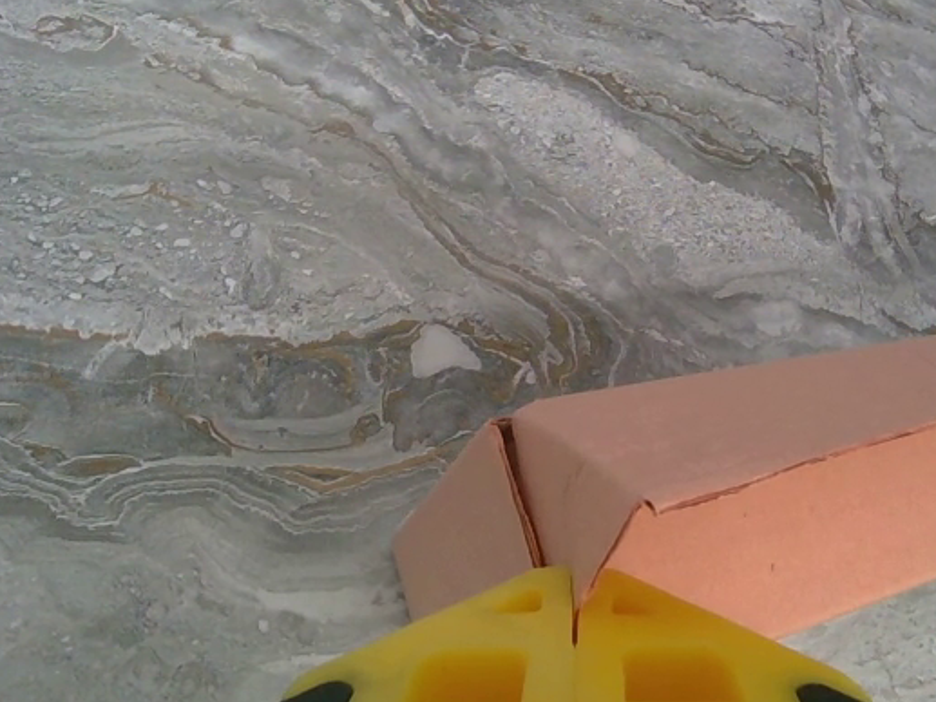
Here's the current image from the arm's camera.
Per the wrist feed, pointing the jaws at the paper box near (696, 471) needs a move up.
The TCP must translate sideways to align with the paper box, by 15 millimetres right.
